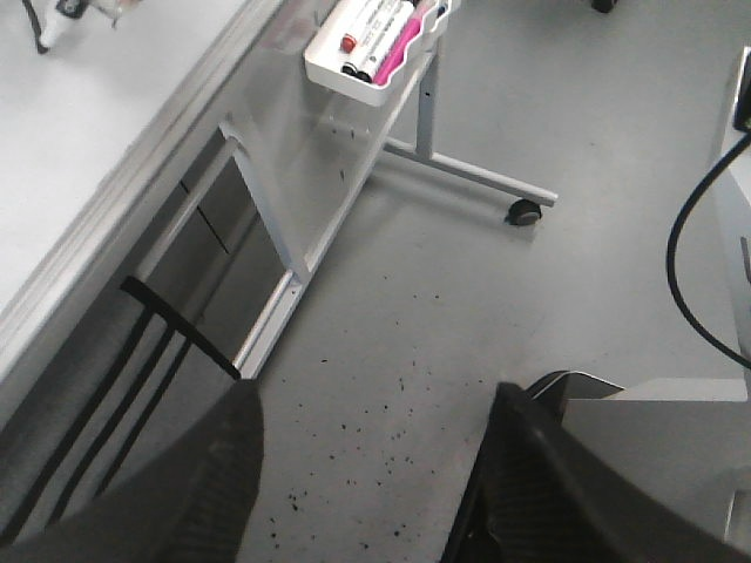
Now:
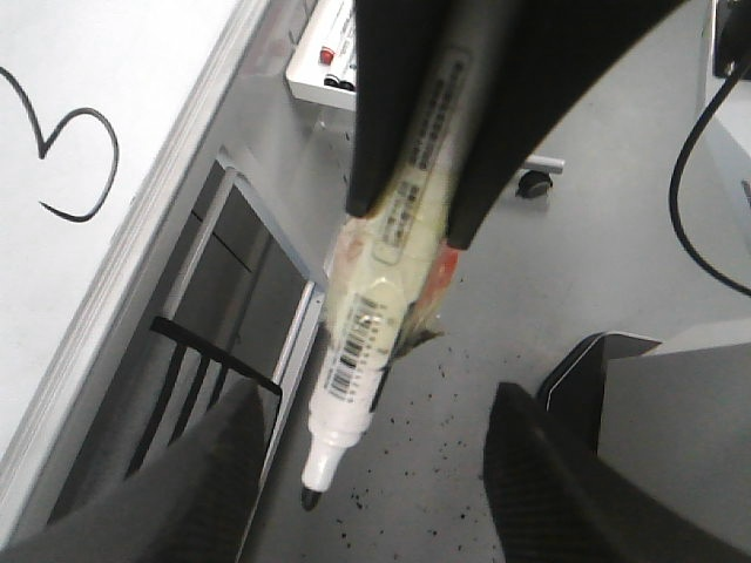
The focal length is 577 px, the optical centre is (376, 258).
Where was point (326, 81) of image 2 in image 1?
[344, 68]
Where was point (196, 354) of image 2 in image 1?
[162, 322]
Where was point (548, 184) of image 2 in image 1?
[538, 215]
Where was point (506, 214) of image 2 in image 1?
[492, 237]
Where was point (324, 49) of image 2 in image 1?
[347, 37]
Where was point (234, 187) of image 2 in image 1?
[231, 158]
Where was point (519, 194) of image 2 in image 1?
[508, 220]
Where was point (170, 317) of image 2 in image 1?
[143, 279]
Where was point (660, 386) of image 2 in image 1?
[618, 432]
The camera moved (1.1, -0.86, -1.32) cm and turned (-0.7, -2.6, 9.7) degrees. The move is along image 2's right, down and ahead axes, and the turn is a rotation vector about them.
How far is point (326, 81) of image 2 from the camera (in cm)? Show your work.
Match in image 1: (344, 68)
Lens distortion: small
Corrected for the turn = (344, 68) rotated by (0.7, 2.6, -9.7) degrees = (338, 67)
Shift in y = 67 - 81 = -14 px
Pixels from centre = 67 - 258 = -191 px
Depth = (focal length * move down - pixels from centre * move ahead) / shift = (577 * (-0.86) - (-191) * (-1.32)) / (-14) = (-496.22 - 252.12) / (-14) = -748.34 / (-14) = 53.5 cm
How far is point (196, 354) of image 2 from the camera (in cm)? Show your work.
Match in image 1: (162, 322)
Lens distortion: small
Corrected for the turn = (162, 322) rotated by (0.7, 2.6, -9.7) degrees = (204, 346)
Shift in x = 204 - 196 = 8 px, too small to triangulate
Depth by eye: about 47.0 cm
